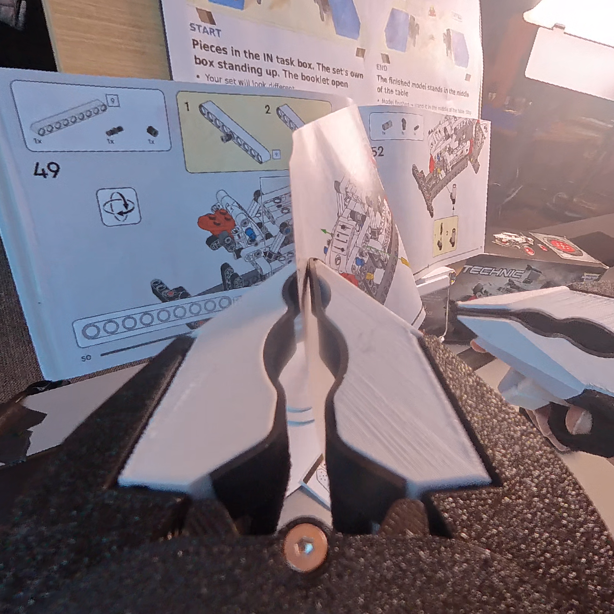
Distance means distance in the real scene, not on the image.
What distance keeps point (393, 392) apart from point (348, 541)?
3.4 cm

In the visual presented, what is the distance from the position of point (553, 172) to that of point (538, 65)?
0.199 meters

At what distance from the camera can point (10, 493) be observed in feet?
0.935

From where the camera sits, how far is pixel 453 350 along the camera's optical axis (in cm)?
52.6

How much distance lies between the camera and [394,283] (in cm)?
21.2

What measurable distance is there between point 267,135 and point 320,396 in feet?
0.445

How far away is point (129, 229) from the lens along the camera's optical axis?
0.178 meters

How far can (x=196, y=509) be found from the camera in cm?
6.1

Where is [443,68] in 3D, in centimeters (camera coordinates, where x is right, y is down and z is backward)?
(10.9, -19.0, -30.1)

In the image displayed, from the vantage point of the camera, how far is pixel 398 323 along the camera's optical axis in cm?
10.2

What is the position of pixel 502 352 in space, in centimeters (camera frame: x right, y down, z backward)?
(9.7, 2.2, -18.7)

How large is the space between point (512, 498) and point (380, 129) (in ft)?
0.811

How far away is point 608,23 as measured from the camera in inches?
18.08

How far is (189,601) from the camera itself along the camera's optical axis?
1.87 inches

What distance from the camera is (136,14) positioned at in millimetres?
169

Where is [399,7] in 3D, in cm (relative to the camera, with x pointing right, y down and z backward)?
(6.5, -20.8, -26.3)

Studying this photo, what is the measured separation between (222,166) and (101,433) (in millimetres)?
153
